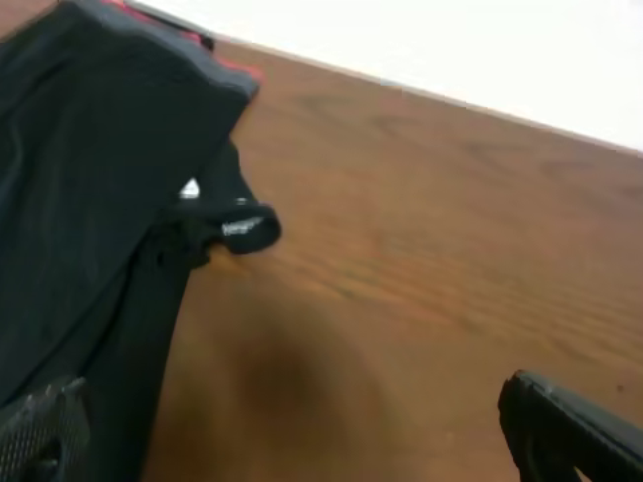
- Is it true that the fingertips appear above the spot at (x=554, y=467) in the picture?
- yes
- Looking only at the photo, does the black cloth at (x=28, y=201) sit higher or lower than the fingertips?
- higher
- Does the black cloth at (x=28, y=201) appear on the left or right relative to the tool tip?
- left
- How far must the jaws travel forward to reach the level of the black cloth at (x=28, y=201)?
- 0.199m
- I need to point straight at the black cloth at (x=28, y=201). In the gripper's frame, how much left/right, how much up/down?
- left by 0.179m / down by 0.031m
